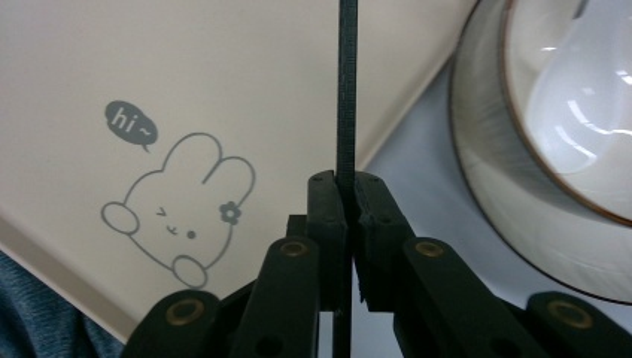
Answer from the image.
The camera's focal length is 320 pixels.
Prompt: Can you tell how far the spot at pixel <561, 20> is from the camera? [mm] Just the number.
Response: 131

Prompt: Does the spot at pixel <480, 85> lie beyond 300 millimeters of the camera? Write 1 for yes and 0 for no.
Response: 0

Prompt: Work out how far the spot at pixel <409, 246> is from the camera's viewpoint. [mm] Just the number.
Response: 71

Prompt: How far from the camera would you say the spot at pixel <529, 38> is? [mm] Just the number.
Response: 136

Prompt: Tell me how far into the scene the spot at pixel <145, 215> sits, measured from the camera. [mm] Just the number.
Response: 173

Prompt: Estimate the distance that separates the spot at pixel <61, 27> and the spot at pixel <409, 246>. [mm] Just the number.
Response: 212

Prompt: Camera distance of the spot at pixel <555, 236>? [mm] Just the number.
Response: 160

